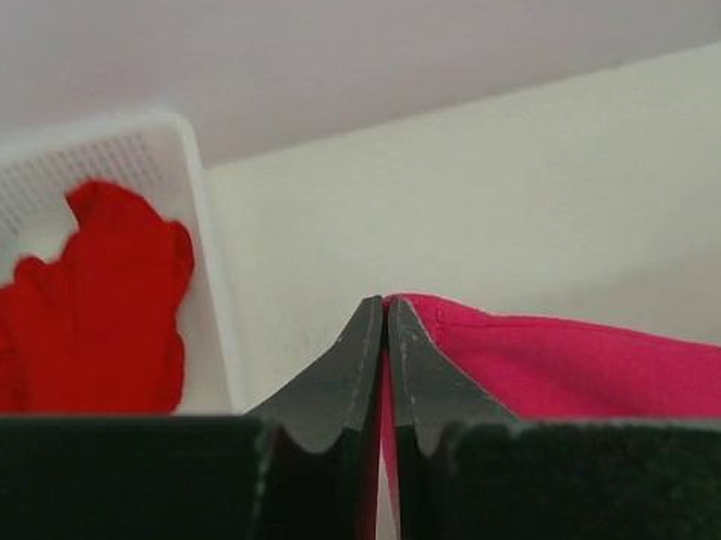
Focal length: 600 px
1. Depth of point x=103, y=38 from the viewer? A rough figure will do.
roughly 49 centimetres
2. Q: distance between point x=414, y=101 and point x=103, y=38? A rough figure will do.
roughly 31 centimetres
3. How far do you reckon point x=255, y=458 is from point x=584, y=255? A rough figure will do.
roughly 59 centimetres
